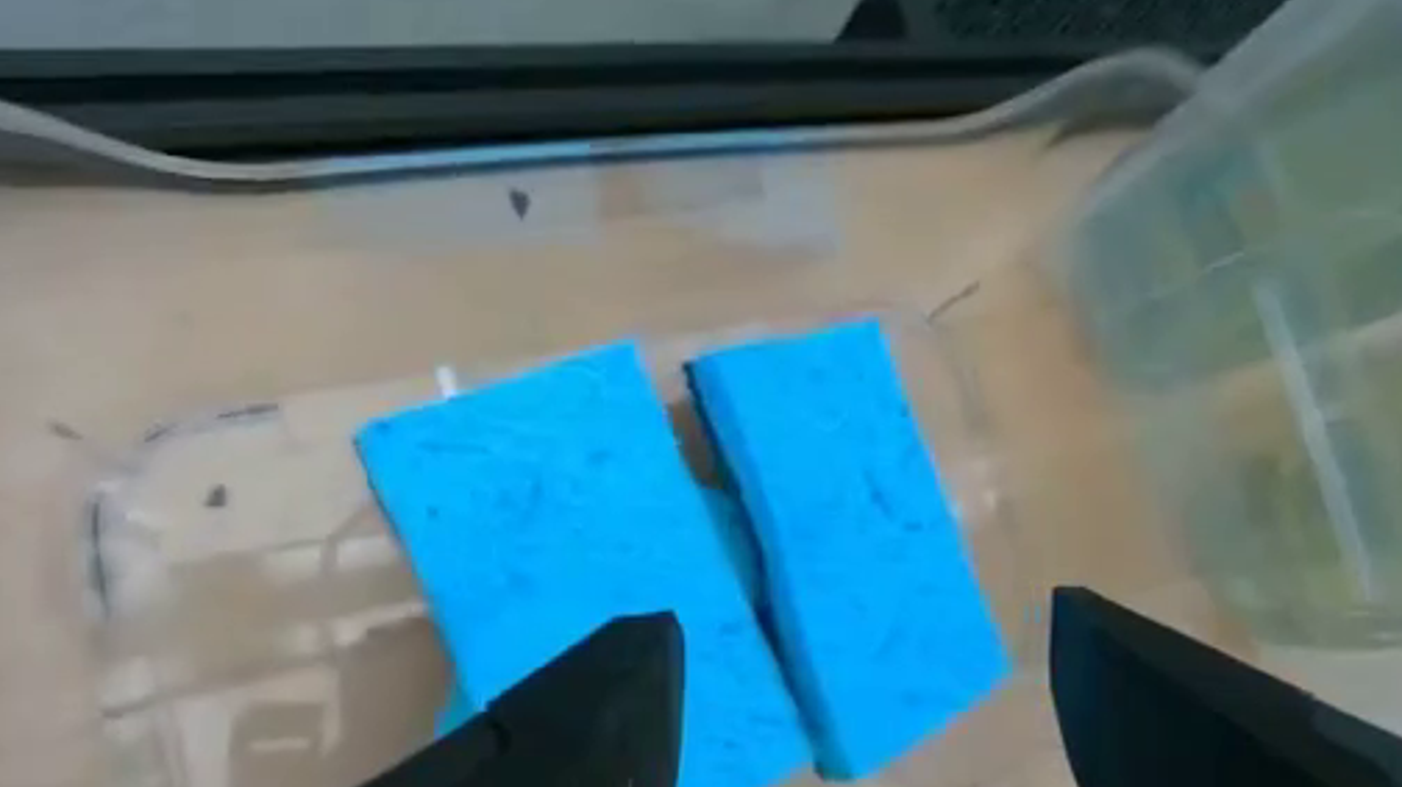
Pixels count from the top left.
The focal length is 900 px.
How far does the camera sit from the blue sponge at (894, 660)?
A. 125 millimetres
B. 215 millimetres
B
